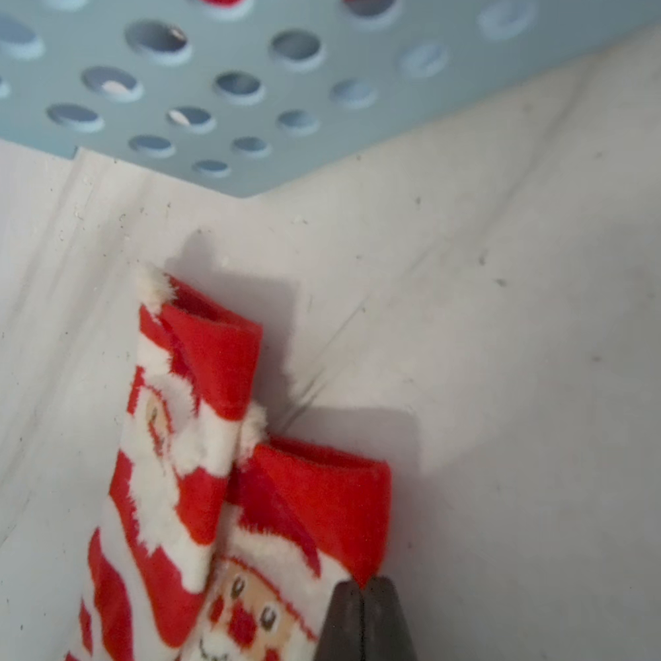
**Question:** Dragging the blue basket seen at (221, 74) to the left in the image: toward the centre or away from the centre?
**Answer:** away from the centre

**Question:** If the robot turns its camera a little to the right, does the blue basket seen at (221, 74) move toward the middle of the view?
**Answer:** no

